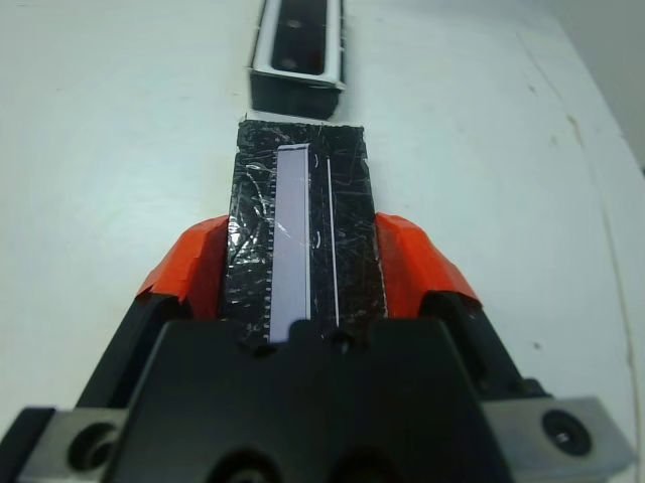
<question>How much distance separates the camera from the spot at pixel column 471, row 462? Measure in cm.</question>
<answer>4.0 cm.</answer>
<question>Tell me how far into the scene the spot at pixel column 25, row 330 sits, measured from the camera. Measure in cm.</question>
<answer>11.4 cm.</answer>
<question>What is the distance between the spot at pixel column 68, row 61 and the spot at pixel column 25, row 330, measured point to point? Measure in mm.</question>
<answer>162 mm.</answer>
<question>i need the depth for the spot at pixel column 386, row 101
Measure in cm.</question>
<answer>18.4 cm.</answer>
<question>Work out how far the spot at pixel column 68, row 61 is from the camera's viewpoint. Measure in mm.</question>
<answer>178 mm.</answer>
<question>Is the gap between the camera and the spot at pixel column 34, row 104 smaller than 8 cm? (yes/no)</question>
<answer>No.</answer>
